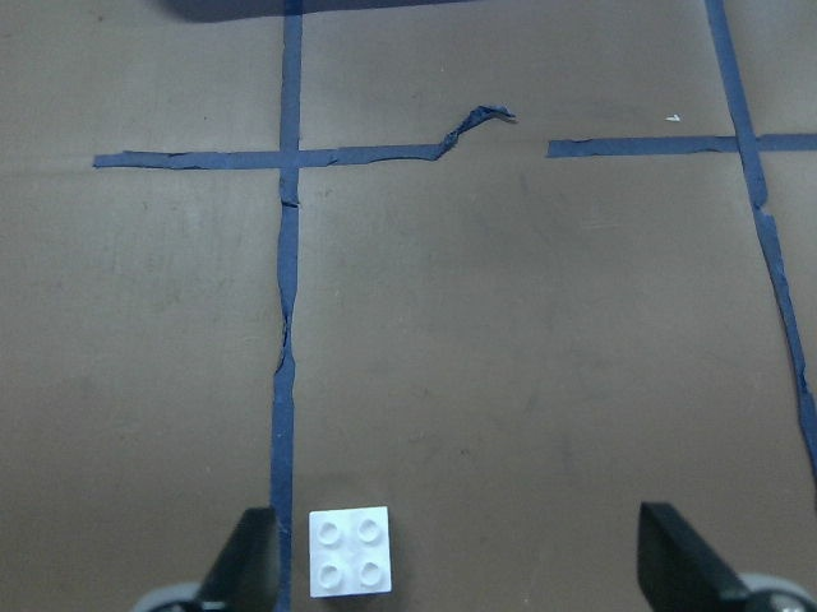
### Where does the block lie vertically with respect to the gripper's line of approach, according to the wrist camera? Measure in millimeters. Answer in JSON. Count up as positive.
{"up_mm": -51}

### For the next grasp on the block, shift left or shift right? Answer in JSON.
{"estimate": "left"}

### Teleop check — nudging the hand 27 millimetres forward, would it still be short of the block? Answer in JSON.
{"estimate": true}

